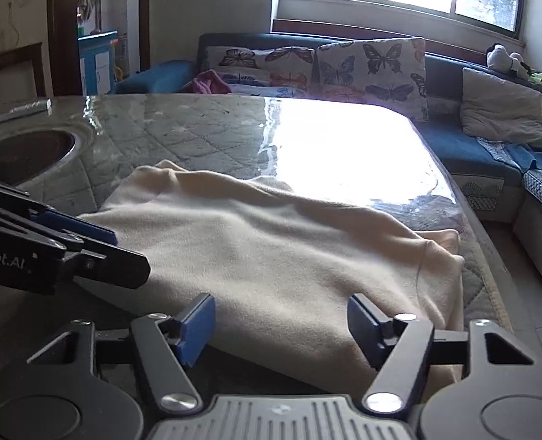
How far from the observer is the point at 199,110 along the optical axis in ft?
1.871

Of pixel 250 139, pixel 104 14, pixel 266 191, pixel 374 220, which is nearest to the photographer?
pixel 374 220

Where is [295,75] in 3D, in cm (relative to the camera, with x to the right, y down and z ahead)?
(13.0, -79.2, 179.8)

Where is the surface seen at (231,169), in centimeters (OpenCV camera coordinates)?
(-4.3, -5.6, 38.3)

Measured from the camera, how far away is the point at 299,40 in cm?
183.5

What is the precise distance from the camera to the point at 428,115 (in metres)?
1.847

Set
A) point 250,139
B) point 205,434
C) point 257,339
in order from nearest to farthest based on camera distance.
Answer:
point 205,434
point 257,339
point 250,139

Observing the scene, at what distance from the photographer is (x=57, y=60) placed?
6.947 ft

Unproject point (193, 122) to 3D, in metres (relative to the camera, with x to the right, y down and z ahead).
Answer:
(-0.120, -0.151, 0.520)

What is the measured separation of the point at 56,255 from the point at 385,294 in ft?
0.523

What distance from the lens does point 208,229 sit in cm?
23.1

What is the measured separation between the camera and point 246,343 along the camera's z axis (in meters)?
0.159

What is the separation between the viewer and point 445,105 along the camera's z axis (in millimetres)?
1827

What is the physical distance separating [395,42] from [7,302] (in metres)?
2.009

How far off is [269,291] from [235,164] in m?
0.232

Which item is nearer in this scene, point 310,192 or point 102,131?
point 310,192

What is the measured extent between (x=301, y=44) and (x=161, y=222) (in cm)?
191.9

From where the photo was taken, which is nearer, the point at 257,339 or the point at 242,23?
the point at 257,339

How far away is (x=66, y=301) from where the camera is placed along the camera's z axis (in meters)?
0.198

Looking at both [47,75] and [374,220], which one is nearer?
[374,220]

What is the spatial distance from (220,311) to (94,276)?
64mm

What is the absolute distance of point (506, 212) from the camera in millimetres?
1414

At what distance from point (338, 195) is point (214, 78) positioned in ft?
4.981
